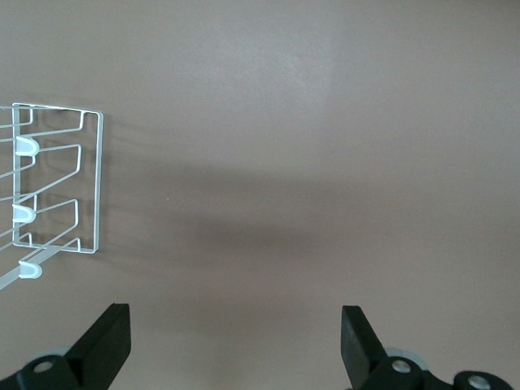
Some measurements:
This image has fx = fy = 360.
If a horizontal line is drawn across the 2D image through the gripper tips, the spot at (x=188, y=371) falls below it.
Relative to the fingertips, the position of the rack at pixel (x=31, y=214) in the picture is higher.
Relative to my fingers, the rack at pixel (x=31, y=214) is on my left.
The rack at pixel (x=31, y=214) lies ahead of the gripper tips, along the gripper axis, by 25.2 cm.
